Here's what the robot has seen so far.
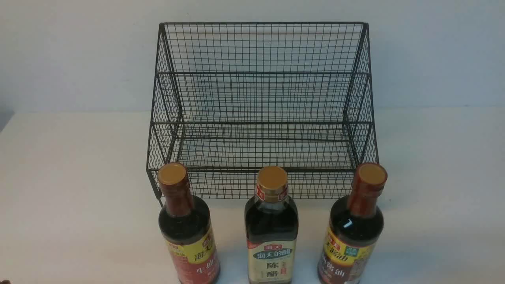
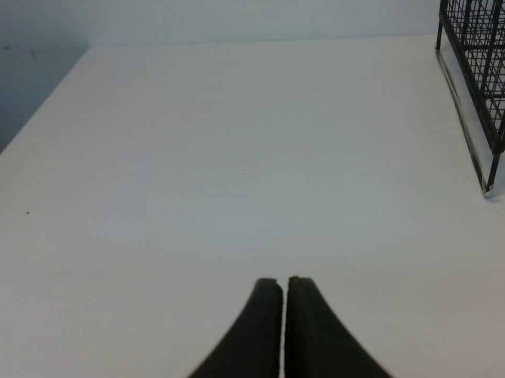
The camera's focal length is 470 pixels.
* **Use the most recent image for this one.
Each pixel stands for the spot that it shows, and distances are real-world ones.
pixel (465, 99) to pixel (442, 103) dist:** 0.02 meters.
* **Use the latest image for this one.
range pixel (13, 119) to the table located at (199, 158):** 0.42 meters.
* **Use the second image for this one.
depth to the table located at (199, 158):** 0.40 meters.
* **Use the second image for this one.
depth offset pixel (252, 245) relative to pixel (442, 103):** -0.11 meters.
